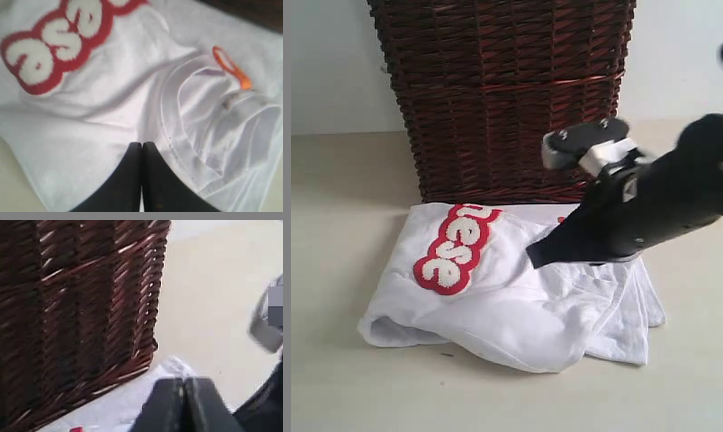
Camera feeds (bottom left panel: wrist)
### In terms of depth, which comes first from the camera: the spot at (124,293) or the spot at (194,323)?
The spot at (124,293).

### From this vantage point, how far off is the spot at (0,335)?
Around 449 millimeters.

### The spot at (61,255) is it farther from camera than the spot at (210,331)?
Nope.

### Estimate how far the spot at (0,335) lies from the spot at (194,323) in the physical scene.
Around 354 millimeters.

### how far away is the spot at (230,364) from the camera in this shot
Around 671 millimeters.

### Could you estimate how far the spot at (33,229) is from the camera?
Around 405 millimeters.

